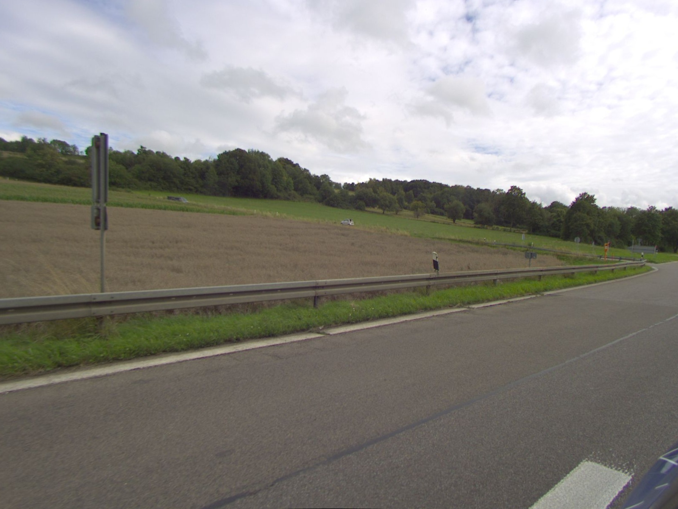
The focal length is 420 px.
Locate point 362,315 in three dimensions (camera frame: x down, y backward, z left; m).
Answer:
(1.18, -8.50, -0.47)

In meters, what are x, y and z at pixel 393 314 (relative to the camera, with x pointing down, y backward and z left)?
(1.25, -9.09, -1.16)

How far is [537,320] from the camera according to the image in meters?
8.99

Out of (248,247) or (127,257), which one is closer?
(127,257)

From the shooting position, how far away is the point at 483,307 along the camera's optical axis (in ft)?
35.2

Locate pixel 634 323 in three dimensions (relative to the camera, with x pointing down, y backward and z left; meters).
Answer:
(1.38, -8.86, -6.18)

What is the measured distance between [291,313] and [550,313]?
620 centimetres

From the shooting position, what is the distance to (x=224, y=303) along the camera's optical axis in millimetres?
7001

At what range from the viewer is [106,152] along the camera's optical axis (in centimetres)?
573

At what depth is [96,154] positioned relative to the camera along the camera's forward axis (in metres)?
5.79

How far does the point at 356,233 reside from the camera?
6194 centimetres

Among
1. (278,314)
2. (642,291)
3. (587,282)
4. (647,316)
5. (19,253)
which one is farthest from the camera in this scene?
(19,253)

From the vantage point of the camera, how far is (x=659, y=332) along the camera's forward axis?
790 cm

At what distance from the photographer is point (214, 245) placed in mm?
34595

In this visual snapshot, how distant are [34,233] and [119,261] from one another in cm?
1360

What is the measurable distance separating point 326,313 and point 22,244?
26.1 meters

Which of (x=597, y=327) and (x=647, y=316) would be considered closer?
(x=597, y=327)

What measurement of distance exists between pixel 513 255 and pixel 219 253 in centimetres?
3492

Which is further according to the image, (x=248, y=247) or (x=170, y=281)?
(x=248, y=247)

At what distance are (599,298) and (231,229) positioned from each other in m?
42.3

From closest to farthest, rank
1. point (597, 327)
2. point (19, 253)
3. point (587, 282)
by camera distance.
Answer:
point (597, 327), point (587, 282), point (19, 253)

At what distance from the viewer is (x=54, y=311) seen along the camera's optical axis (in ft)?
17.7

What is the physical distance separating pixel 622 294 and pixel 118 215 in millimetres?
53294
